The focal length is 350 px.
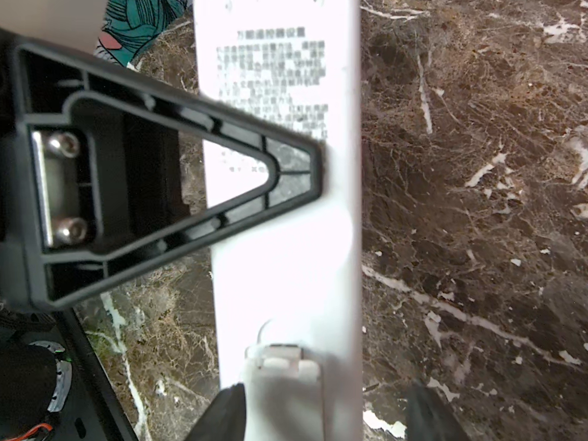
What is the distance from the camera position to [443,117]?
0.290 m

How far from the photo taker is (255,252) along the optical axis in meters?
0.109

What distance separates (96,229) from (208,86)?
0.050m

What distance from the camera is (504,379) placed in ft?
0.698

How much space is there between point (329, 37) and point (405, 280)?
19.6cm

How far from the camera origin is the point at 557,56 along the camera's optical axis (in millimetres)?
274

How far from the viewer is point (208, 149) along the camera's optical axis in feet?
0.353

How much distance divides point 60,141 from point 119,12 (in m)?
0.486

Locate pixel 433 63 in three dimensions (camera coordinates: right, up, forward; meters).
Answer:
(0.131, 0.136, 0.312)

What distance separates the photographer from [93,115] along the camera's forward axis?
99 mm

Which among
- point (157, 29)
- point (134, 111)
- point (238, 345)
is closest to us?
point (134, 111)

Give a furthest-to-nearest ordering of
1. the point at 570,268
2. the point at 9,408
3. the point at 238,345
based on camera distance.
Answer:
the point at 9,408, the point at 570,268, the point at 238,345

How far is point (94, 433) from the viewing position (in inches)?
11.19

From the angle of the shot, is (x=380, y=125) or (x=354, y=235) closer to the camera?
(x=354, y=235)

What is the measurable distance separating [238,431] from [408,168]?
242 mm

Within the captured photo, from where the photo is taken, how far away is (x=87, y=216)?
0.105m

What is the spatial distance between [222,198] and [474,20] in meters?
0.332

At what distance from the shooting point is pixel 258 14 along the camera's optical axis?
0.098 meters

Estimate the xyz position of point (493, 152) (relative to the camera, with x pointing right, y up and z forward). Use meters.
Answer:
(0.159, 0.050, 0.265)

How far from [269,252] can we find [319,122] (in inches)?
1.54

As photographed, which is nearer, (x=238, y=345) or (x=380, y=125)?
(x=238, y=345)

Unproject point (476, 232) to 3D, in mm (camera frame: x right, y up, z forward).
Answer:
(135, -8, 249)

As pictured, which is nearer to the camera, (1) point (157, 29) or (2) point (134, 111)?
(2) point (134, 111)
